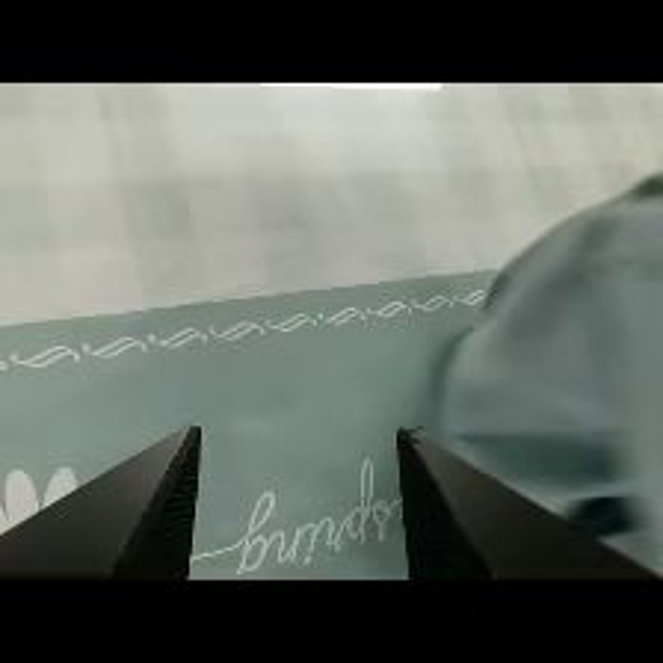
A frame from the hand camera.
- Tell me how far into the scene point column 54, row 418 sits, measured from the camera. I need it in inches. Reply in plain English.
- Point column 54, row 418 sits about 13.6 inches away.
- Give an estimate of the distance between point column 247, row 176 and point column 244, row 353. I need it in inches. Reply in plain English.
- About 4.5 inches apart.
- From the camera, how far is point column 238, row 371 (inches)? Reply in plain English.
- I'd estimate 15.5 inches.
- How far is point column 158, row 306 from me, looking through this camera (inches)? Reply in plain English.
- About 15.2 inches.
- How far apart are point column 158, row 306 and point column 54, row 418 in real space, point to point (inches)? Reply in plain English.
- About 3.2 inches apart.
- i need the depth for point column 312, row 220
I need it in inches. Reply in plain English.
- 17.5 inches from the camera.
